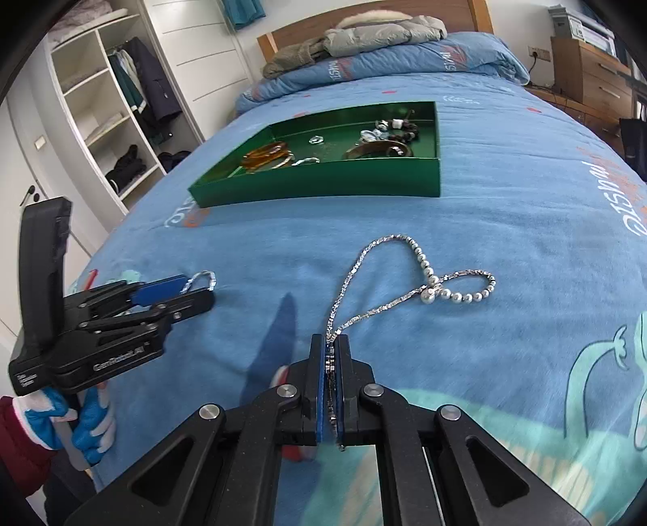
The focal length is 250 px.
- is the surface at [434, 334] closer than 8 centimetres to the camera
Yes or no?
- No
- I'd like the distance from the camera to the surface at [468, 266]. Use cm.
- Roughly 13.1 centimetres.
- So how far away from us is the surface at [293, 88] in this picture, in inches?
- I'd estimate 40.4 inches.
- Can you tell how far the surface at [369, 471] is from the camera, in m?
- Roughly 0.083 metres from the viewpoint.
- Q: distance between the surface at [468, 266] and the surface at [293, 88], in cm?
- Looks like 135.0 centimetres.
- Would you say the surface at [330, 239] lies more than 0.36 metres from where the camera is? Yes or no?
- No
